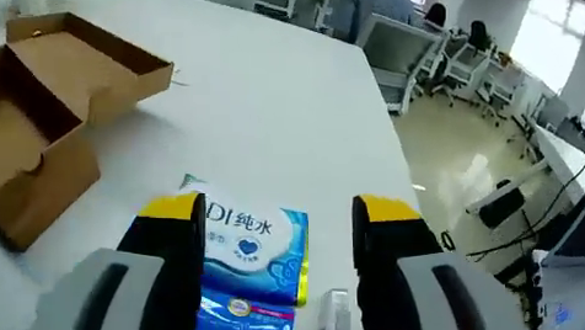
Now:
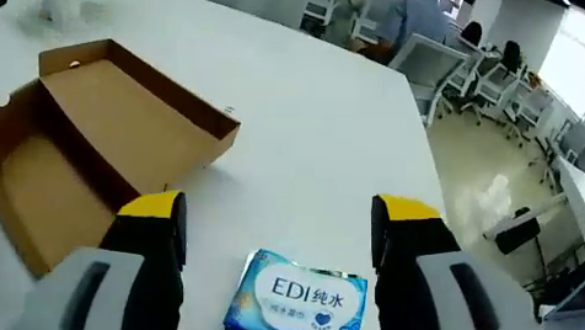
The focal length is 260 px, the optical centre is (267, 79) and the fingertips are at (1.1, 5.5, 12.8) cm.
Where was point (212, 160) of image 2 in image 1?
[148, 96]
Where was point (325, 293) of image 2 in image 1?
[250, 218]
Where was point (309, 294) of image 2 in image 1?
[231, 217]
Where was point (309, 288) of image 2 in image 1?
[231, 211]
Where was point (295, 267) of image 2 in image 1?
[217, 189]
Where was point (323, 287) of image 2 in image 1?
[249, 211]
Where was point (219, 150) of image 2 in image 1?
[154, 87]
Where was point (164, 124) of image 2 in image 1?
[111, 74]
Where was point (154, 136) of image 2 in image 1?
[99, 81]
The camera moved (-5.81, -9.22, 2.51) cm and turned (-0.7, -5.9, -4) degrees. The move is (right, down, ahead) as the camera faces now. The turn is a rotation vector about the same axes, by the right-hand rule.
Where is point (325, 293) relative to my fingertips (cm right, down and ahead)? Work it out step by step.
Same point in image 1: (250, 218)
Lens distortion: too large to triangulate
Depth by eye: about 19.0 cm
Right of the camera: about 5.7 cm
Down from the camera: about 21.5 cm
Offset = (right, down, depth) - fingertips = (5.7, 21.5, 19.0) - (1.1, 5.5, 12.8) = (4.6, 16.0, 6.2) cm
Between the fingers? no
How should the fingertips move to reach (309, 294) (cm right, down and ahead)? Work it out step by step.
Same point in image 1: (231, 217)
Lens distortion: too large to triangulate
Depth by eye: about 18.8 cm
Right of the camera: about 4.1 cm
Down from the camera: about 21.2 cm
Offset = (right, down, depth) - fingertips = (4.1, 21.2, 18.8) - (1.1, 5.5, 12.8) = (3.0, 15.7, 6.0) cm
Between the fingers? no
